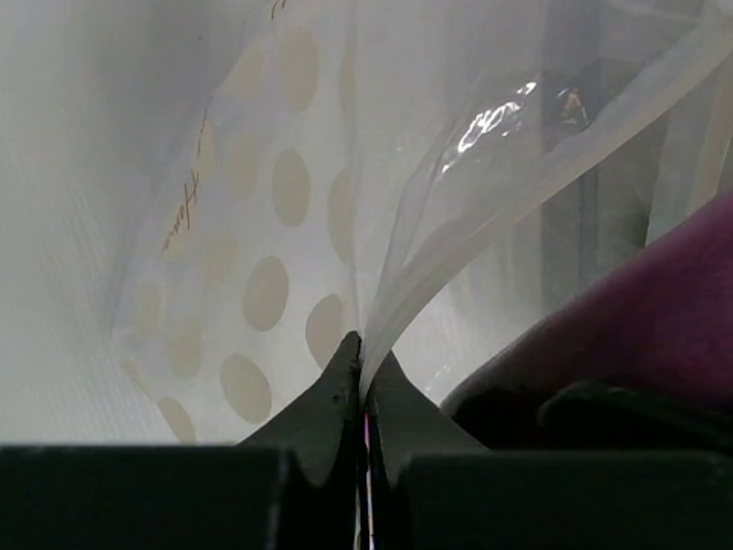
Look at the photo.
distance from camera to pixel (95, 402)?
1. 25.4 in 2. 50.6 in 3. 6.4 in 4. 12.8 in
4. 12.8 in
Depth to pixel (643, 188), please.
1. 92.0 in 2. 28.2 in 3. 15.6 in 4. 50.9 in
3. 15.6 in
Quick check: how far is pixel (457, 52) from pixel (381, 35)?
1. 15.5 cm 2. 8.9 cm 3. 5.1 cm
3. 5.1 cm
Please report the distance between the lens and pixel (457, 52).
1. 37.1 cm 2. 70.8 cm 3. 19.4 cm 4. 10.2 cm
1. 37.1 cm
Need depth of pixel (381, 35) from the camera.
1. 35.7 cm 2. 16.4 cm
1. 35.7 cm
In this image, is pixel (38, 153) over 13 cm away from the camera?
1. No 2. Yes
2. Yes
